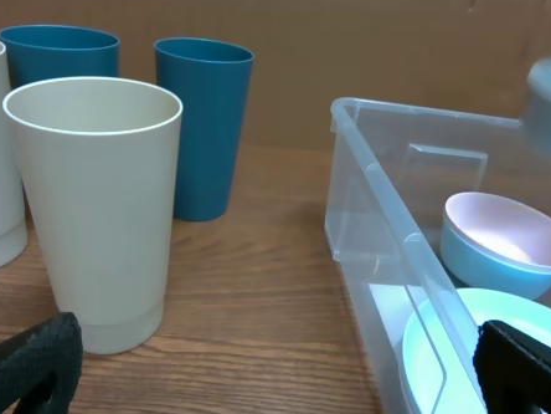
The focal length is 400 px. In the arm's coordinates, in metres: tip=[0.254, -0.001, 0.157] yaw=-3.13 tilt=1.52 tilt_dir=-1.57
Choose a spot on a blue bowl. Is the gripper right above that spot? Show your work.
Blue bowl: pixel (479, 265)
Where the gripper would land: below the image
Gap right in the image ≈ 0.193 m
Gap up in the image ≈ 0.204 m
Image right, in the arm's axes = (cos(yaw), sin(yaw)) = (cos(-3.13), sin(-3.13)) = (-1.000, -0.012)
Image up, in the arm's axes = (-sin(yaw), cos(yaw)) = (0.012, -1.000)
Move = gap right · image right + gap up · image up = 0.193 · (-1.000, -0.012) + 0.204 · (0.012, -1.000) = (-0.191, -0.206) m
Target = tip + move = (0.254, -0.001) + (-0.191, -0.206) = (0.063, -0.207) m
Distance to move = √((-0.191)² + (-0.206)²) = 0.281 m
Lined up (within 0.02 m)? 0.281 ≥ 0.02, so no
